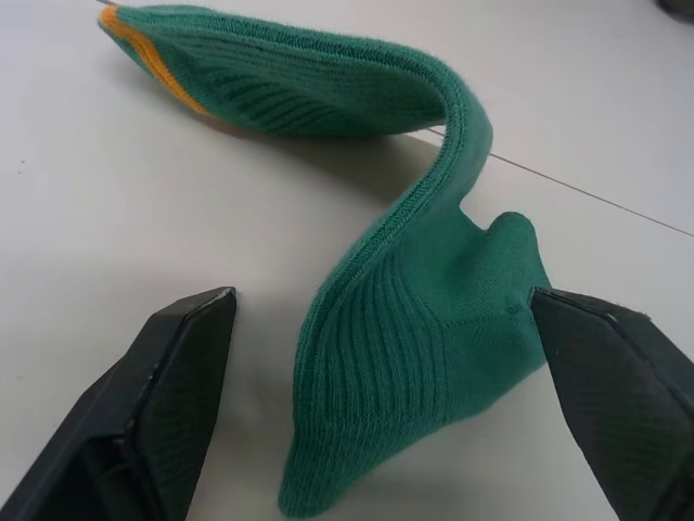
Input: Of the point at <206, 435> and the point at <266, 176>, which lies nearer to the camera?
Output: Looks like the point at <206, 435>.
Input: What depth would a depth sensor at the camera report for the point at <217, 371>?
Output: Depth: 8.6 cm.
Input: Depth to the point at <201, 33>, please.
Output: About 9.7 cm.
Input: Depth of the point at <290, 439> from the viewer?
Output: About 9.8 cm.
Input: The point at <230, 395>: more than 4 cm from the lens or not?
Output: yes
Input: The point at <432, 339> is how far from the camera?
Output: I'd estimate 9.6 cm.
